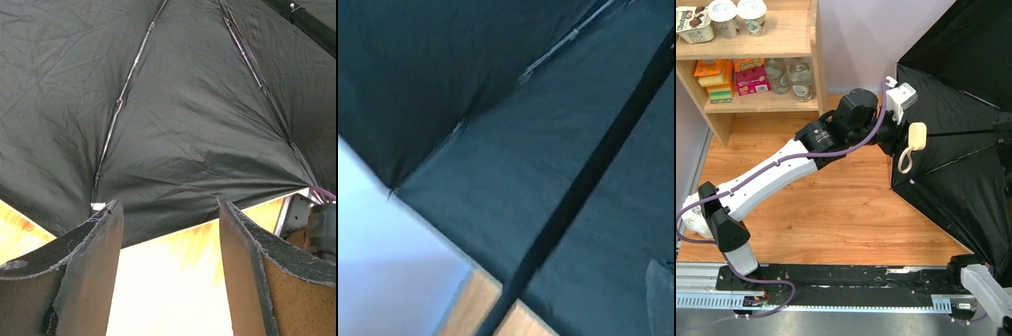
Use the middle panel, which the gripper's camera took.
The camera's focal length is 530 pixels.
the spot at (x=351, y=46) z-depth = 0.50 meters
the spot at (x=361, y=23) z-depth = 0.49 meters
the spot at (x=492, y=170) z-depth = 0.55 meters
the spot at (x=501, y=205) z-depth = 0.55 meters
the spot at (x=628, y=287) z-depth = 0.48 meters
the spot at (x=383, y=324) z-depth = 0.85 meters
